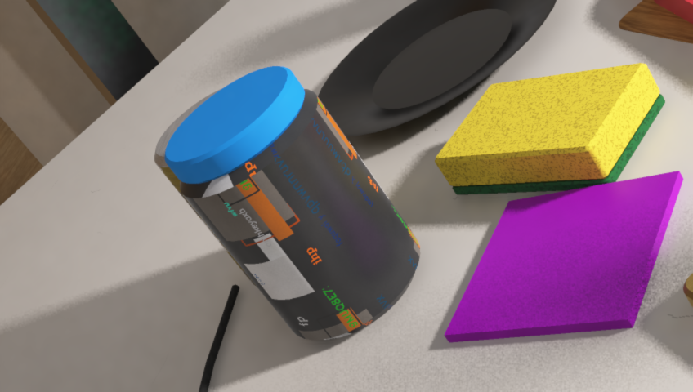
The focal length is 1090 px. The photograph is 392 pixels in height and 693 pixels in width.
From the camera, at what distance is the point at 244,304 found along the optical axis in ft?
2.23

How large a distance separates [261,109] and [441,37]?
32.2 centimetres

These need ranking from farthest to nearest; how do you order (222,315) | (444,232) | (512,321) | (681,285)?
(222,315) → (444,232) → (512,321) → (681,285)

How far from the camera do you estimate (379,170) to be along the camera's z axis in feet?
2.36

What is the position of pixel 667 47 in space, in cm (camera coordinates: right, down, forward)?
(18.7, -8.7, 63.5)

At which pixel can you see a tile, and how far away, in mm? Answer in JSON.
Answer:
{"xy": [568, 261], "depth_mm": 520}

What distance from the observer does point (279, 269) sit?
560 millimetres

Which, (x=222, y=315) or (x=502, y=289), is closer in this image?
(x=502, y=289)

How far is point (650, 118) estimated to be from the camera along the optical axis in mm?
579

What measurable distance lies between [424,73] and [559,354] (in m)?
0.35

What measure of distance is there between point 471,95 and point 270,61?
0.34 meters

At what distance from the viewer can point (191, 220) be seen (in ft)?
2.72

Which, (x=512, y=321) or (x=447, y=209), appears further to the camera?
(x=447, y=209)

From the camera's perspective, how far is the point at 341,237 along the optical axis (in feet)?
1.82

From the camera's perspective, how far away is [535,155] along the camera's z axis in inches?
22.45

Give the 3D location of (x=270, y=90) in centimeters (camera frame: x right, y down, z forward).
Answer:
(-3.8, -5.3, 54.9)

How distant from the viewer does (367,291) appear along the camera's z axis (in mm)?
569

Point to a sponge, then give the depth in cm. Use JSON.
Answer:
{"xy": [552, 131], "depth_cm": 57.5}

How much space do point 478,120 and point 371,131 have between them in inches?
4.63
